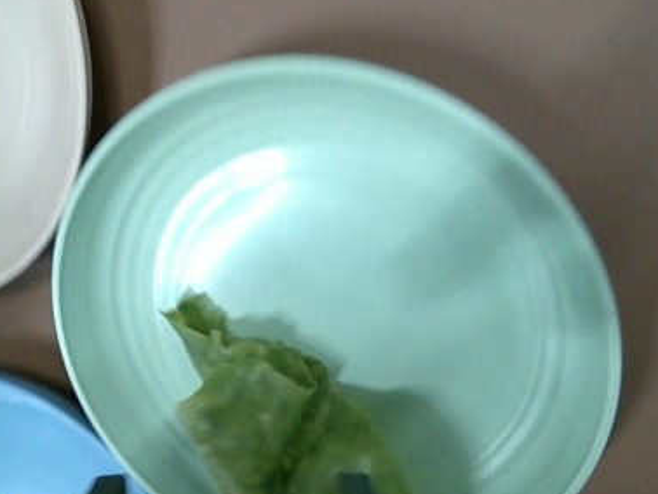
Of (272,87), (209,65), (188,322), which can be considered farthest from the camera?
(188,322)

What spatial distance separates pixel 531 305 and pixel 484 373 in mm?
31

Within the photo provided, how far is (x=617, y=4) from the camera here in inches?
7.54

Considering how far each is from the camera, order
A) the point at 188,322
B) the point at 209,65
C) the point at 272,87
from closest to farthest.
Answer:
the point at 272,87 < the point at 209,65 < the point at 188,322

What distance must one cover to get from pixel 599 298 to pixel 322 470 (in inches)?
4.40

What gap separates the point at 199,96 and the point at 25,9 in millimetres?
83

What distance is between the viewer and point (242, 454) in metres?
0.239

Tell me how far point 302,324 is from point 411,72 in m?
0.096

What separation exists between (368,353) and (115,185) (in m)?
0.107

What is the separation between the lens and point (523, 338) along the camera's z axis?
22.4 cm

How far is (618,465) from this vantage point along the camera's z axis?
23.9cm

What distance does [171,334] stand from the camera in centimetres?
26.2

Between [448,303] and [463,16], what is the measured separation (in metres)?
0.091

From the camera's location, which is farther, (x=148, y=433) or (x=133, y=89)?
(x=148, y=433)

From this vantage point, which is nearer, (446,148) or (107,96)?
(446,148)

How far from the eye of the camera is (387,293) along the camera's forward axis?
0.233m

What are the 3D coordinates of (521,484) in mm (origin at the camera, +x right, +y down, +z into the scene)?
(65, 81, 234)

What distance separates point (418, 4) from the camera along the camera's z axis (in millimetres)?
204

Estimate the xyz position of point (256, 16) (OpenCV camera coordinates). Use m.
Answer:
(-0.024, -0.074, 0.217)

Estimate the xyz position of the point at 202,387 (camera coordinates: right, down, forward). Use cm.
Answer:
(-4.7, 5.3, 24.9)

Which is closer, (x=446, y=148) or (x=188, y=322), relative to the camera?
(x=446, y=148)

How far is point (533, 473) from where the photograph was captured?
23.1 centimetres

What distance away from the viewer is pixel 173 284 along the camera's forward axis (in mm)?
254
